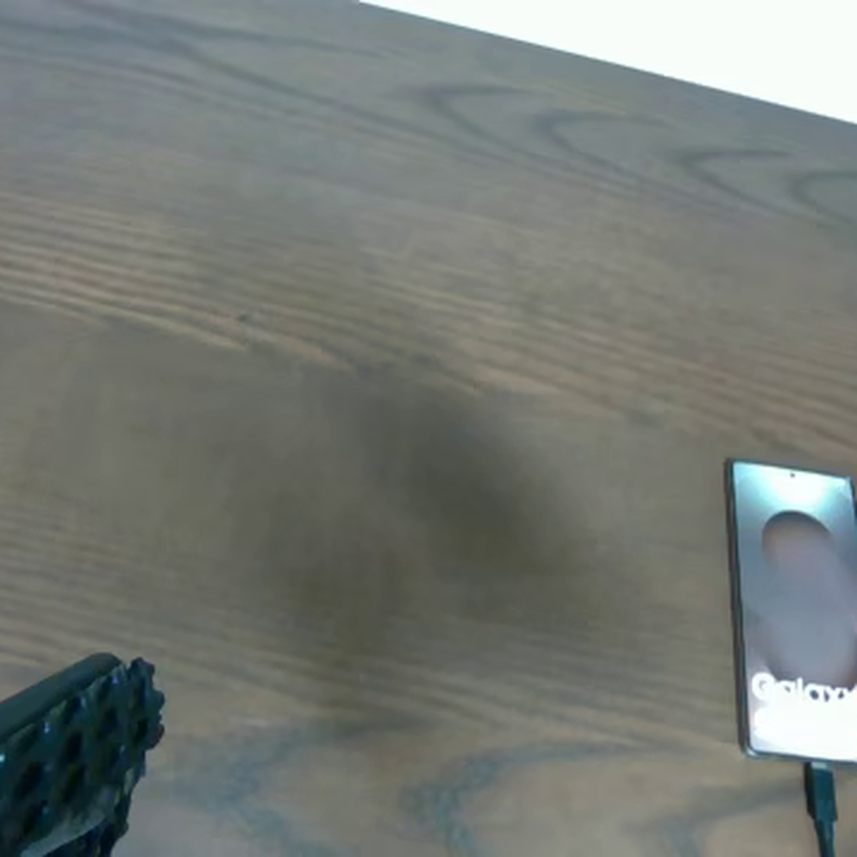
[INFO] the phone located at (805,632) z distance from camera (centimeters): 40.4
[INFO] the phone located at (805,632) offset from gripper (L/R) (centimeters; positive means right): 15.1
